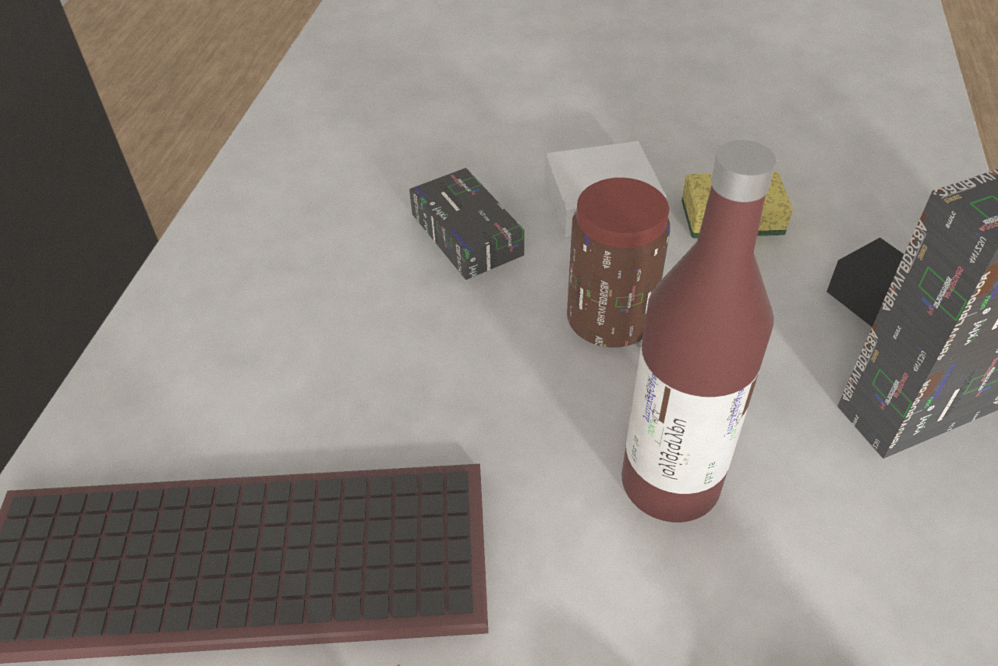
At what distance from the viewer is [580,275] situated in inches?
28.13

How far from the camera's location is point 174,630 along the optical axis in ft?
1.910

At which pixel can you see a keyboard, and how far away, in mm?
[242,563], 613 mm

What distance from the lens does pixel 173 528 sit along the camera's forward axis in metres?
0.632

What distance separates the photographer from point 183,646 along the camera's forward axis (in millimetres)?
580

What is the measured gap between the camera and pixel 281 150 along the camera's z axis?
964 mm

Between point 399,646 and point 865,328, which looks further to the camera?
point 865,328

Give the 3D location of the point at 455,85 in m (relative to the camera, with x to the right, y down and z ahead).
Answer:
(-0.052, -0.296, 1.046)

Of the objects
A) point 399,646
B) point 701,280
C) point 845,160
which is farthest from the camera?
point 845,160

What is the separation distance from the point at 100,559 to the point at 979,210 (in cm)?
62.8

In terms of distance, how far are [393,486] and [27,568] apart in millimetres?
259

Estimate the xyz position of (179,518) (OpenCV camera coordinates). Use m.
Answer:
(-0.232, 0.135, 0.638)

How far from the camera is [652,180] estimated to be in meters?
0.860

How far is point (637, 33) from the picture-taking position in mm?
1119

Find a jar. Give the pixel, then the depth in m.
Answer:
[616, 260], 0.680 m

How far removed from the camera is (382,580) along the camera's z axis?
60.2cm

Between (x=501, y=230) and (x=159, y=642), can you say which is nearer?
(x=159, y=642)

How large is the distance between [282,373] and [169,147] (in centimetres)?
206.2

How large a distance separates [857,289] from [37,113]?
1.359 meters
